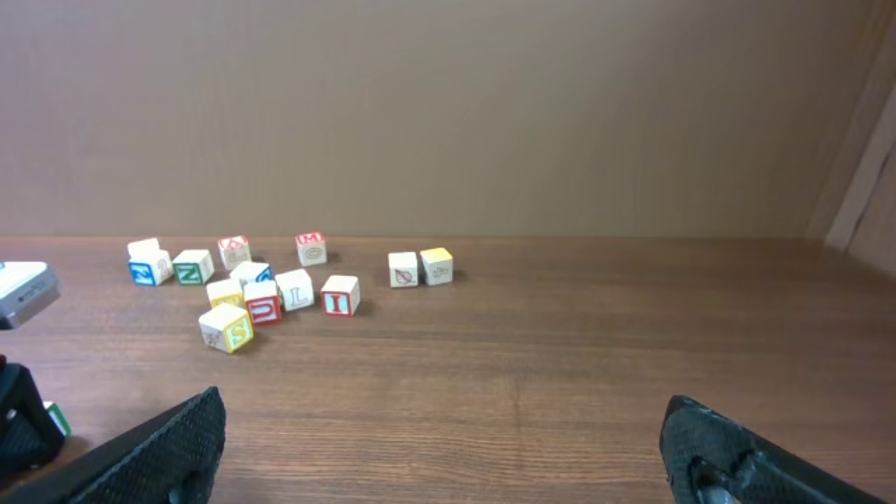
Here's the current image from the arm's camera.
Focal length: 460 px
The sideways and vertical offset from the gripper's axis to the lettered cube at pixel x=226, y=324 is 19.1 cm to the left and 15.0 cm down.
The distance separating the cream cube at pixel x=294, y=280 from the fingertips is 39.6 cm.
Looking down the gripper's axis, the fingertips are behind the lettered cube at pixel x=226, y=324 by 25.8 cm.
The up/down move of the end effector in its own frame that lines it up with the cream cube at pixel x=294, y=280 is 14.8 cm down.
